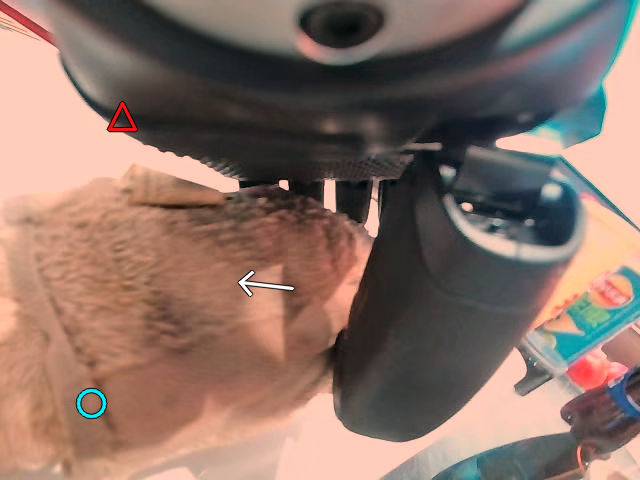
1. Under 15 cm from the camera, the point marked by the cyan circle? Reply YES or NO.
YES
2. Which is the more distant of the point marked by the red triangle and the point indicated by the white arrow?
The point indicated by the white arrow
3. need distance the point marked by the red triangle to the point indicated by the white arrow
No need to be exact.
About 5 cm
